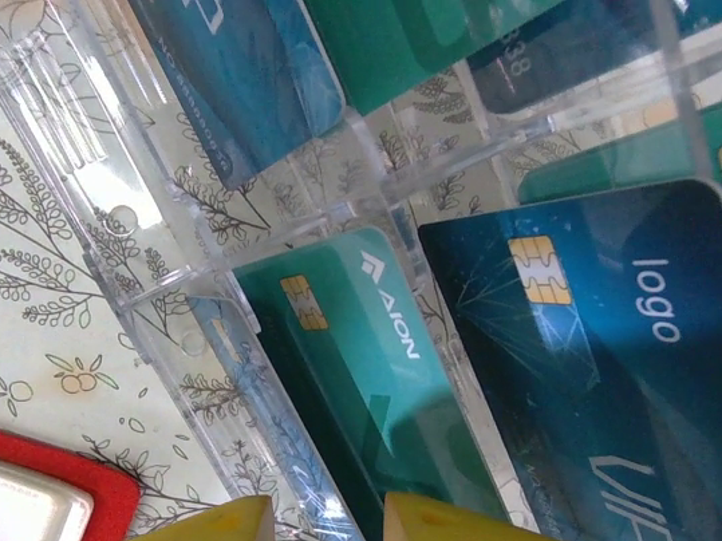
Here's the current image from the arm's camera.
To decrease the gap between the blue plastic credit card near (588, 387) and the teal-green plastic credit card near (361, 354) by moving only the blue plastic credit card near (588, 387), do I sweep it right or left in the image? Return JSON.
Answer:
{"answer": "left"}
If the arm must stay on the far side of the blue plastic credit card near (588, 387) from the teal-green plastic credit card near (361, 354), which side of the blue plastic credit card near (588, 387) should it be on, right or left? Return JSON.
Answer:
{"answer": "right"}
